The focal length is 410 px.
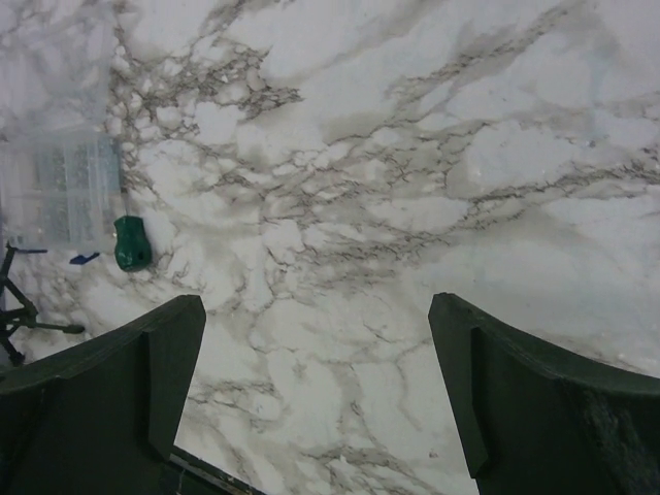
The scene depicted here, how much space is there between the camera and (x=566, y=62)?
24.4 cm

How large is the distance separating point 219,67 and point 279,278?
8.13 inches

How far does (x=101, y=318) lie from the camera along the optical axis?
511 millimetres

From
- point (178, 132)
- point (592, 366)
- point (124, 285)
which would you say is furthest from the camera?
point (124, 285)

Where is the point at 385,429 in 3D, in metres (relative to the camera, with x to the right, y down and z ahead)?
(0.042, 0.146, 0.327)

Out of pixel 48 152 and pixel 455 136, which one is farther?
pixel 48 152

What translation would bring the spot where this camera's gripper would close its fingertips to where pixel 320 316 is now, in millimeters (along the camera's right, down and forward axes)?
(-5, 37, 199)

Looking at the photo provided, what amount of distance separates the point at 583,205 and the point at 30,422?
277mm

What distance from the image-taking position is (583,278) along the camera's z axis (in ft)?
0.82

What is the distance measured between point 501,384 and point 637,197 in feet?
0.69

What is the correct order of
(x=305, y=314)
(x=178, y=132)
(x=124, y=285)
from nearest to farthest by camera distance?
(x=305, y=314), (x=178, y=132), (x=124, y=285)

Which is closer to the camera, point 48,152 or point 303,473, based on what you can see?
point 303,473

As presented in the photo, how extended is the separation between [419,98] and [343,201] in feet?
0.31

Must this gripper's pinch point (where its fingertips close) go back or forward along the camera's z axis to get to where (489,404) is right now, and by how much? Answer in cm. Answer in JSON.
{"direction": "back", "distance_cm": 5.3}

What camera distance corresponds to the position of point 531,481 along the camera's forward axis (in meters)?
0.08

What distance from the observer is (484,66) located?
0.27 m

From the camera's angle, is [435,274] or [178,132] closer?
[435,274]

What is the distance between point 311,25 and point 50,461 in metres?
0.34

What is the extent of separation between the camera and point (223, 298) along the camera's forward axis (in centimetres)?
40.2

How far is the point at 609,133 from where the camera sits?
236mm

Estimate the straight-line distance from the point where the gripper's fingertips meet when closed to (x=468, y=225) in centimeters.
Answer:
16.9

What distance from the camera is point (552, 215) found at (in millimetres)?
255

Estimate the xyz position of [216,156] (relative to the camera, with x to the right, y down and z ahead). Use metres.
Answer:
(-0.113, -0.090, 0.390)

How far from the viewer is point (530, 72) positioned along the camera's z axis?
25.3 cm

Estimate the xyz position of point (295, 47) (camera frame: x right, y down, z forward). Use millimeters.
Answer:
(-31, -168, 336)

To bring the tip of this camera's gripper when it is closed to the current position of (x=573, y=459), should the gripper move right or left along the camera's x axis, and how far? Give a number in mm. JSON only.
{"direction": "right", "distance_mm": 44}

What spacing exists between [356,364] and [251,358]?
114 mm
